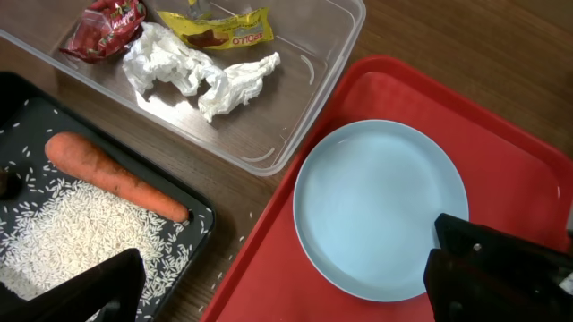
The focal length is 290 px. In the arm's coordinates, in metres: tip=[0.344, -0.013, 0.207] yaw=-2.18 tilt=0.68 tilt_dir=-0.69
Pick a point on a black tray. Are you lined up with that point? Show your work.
Black tray: at (30, 108)
Going straight down, the gripper lands at: (270, 238)
Gap right in the picture ~ -0.266 m
Gap up in the picture ~ 0.135 m
Picture right, in the arm's axes = (cos(yaw), sin(yaw)) = (cos(-2.18), sin(-2.18)) = (-0.572, -0.820)
Picture up, in the arm's axes = (-sin(yaw), cos(yaw)) = (0.820, -0.572)
Move = gap right * picture right + gap up * picture up = -0.266 * (-0.572, -0.820) + 0.135 * (0.820, -0.572) = (0.263, 0.141) m
Target = tip + move = (0.344, -0.013) + (0.263, 0.141) = (0.607, 0.128) m
Length of the move = sqrt(0.263**2 + 0.141**2) = 0.298 m
Lined up (within 0.02 m)? 0.298 >= 0.02, so no
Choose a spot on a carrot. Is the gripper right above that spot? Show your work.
Carrot: at (74, 155)
Going straight down, the gripper lands at: (270, 238)
Gap right in the picture ~ -0.190 m
Gap up in the picture ~ 0.076 m
Picture right, in the arm's axes = (cos(yaw), sin(yaw)) = (cos(-2.18), sin(-2.18)) = (-0.572, -0.820)
Picture up, in the arm's axes = (-sin(yaw), cos(yaw)) = (0.820, -0.572)
Move = gap right * picture right + gap up * picture up = -0.190 * (-0.572, -0.820) + 0.076 * (0.820, -0.572) = (0.171, 0.112) m
Target = tip + move = (0.344, -0.013) + (0.171, 0.112) = (0.515, 0.099) m
Length of the move = sqrt(0.171**2 + 0.112**2) = 0.204 m
Lined up (within 0.02 m)? 0.204 >= 0.02, so no
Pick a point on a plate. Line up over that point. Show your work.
Plate: at (379, 180)
Going straight down, the gripper lands at: (270, 238)
Gap right in the picture ~ 0.119 m
Gap up in the picture ~ 0.065 m
Picture right, in the arm's axes = (cos(yaw), sin(yaw)) = (cos(-2.18), sin(-2.18)) = (-0.572, -0.820)
Picture up, in the arm's axes = (-sin(yaw), cos(yaw)) = (0.820, -0.572)
Move = gap right * picture right + gap up * picture up = 0.119 * (-0.572, -0.820) + 0.065 * (0.820, -0.572) = (-0.015, -0.135) m
Target = tip + move = (0.344, -0.013) + (-0.015, -0.135) = (0.329, -0.148) m
Length of the move = sqrt((-0.015)**2 + (-0.135)**2) = 0.136 m
Lined up to begin with (within 0.02 m)? 0.136 >= 0.02, so no
